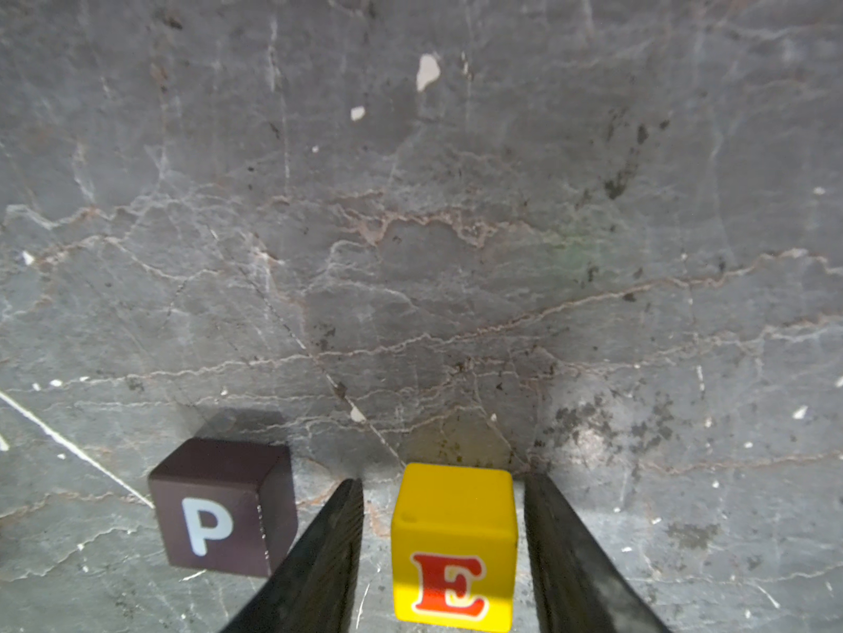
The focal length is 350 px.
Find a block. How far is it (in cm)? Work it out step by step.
Pixel: (456, 517)
Edge pixels: (391, 543), (516, 551)
Size in pixels = sqrt((516 - 391)**2 + (551 - 543)**2) = 125 px
Physical size ~ 2.8 cm
Depth = focal length * physical size / size in pixels = 350 * 2.8 / 125 = 7.8 cm
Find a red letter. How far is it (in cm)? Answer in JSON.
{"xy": [445, 572], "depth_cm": 8.2}
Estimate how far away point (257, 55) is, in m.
0.073
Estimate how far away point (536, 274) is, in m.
0.080
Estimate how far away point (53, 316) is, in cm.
9.6
